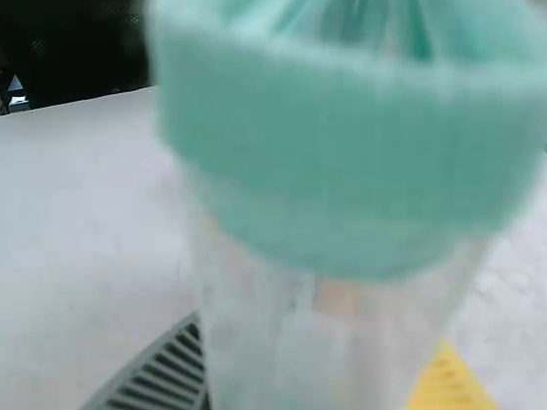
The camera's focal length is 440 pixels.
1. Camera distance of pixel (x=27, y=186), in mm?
350 mm.
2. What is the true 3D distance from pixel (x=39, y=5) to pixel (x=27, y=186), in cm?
25.4 cm.
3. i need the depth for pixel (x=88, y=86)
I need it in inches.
23.2 in.
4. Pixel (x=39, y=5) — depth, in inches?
19.3 in.
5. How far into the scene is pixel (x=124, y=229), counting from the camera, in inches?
12.3 in.
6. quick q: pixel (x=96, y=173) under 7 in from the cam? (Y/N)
N.
